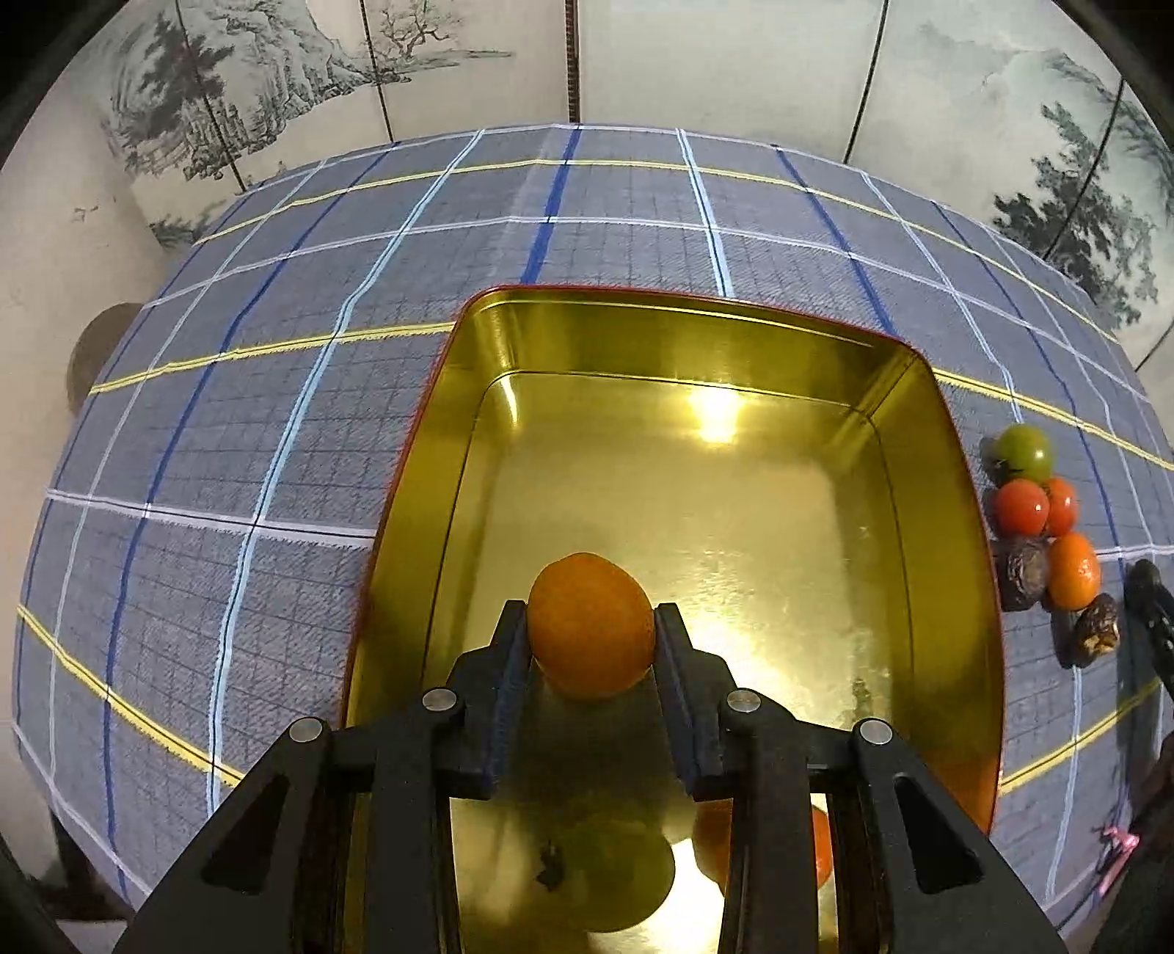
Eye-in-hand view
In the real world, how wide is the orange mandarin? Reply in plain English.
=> About 3.1 centimeters, judging by the image.
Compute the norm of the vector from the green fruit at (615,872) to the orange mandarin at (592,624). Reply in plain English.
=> Around 6.6 centimeters.
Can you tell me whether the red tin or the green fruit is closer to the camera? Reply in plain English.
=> The green fruit, by the look of it.
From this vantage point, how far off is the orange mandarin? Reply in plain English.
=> It's about 10.2 centimeters away.
